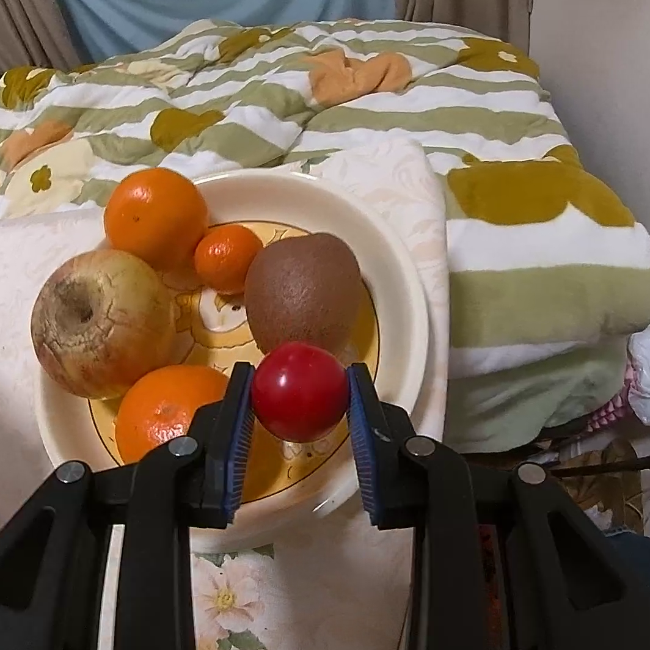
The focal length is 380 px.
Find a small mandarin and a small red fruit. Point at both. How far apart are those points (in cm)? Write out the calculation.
Small mandarin: at (227, 258), depth ≈ 18.2 cm
Small red fruit: at (300, 393), depth ≈ 10.0 cm
Offset in the image plane ≈ 5.5 cm
Depth offset = 18.2 − 10.0 = 8.2 cm
Distance = √(offset in the image plane² + depth offset²) = √(5.5² + 8.2²) = 9.9 cm
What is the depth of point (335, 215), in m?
0.195
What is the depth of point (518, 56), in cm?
67.9
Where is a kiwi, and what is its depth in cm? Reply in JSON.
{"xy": [303, 289], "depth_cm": 15.1}
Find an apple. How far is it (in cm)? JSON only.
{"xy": [102, 322], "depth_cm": 13.9}
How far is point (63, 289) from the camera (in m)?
0.143
